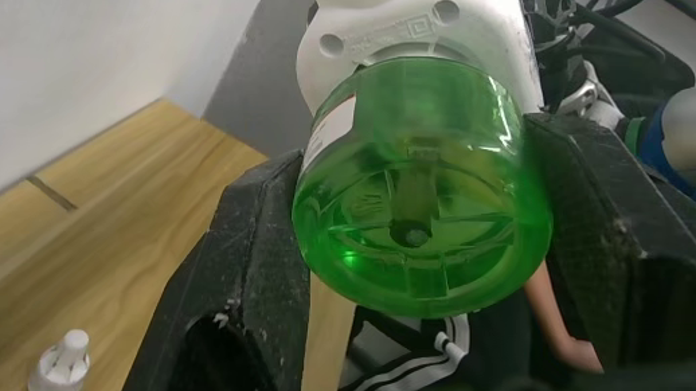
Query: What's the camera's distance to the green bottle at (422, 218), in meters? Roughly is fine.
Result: 0.09 meters
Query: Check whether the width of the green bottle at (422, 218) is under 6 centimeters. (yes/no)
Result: yes
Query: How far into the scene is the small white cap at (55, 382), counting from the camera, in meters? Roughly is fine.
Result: 0.27 meters
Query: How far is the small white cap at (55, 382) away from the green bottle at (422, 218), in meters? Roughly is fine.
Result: 0.27 meters
